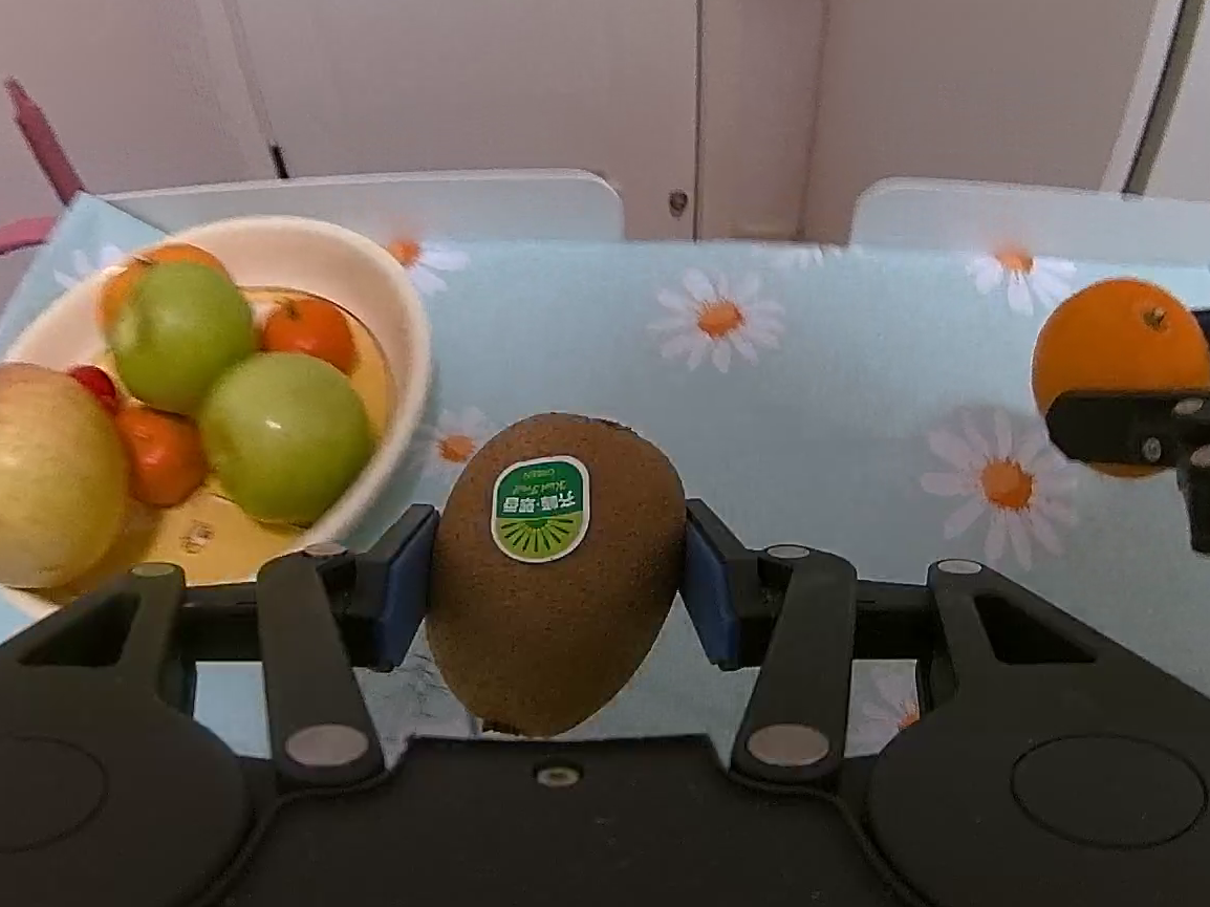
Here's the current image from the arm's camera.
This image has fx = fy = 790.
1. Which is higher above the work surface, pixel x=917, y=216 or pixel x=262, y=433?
pixel x=262, y=433
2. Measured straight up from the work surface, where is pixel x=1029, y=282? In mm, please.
0
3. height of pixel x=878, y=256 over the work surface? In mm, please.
0
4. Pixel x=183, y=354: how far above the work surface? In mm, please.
63
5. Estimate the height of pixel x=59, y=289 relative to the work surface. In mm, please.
33
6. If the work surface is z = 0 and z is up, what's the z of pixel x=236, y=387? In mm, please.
57
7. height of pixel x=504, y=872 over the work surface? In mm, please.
162
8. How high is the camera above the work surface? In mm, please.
222
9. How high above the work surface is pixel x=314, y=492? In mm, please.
35
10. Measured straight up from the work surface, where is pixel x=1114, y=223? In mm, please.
24
